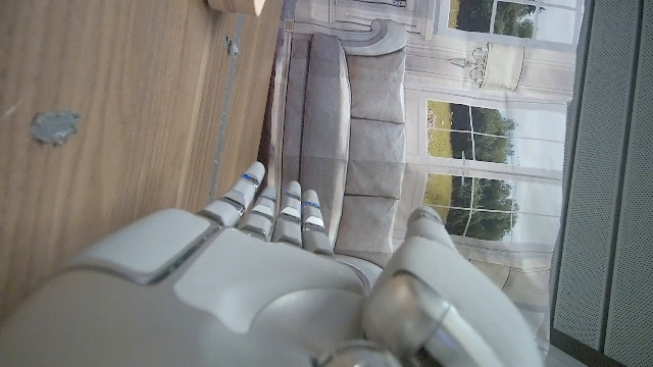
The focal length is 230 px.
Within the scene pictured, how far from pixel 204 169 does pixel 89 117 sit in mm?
166

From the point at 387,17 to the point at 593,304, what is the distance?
4.943ft

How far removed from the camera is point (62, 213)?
0.13 meters

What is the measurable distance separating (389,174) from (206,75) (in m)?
0.46

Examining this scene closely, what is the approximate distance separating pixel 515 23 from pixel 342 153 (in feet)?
1.95

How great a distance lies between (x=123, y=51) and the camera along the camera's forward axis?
151mm

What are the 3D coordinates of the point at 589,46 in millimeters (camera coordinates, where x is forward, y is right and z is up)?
(1228, 1405, 725)

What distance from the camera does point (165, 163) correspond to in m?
0.22

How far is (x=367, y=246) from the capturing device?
0.62 meters

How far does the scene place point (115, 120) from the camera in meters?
0.15

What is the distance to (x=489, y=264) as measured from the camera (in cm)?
64.2

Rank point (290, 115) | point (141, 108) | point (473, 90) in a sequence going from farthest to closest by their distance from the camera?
point (473, 90)
point (290, 115)
point (141, 108)

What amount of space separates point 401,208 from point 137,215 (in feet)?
1.84

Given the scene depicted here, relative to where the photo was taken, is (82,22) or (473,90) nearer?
(82,22)

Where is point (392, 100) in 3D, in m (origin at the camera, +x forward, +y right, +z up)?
(0.613, 0.170, 0.228)

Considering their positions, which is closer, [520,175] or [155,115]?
[155,115]

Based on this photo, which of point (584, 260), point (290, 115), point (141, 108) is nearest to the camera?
point (141, 108)

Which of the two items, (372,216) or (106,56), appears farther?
(372,216)

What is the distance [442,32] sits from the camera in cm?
62.6

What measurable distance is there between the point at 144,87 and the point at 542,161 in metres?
0.87

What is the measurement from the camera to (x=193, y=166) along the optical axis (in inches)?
10.62

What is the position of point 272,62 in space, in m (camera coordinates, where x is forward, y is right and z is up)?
(0.586, -0.146, 0.307)

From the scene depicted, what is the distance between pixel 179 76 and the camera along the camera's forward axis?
215 millimetres
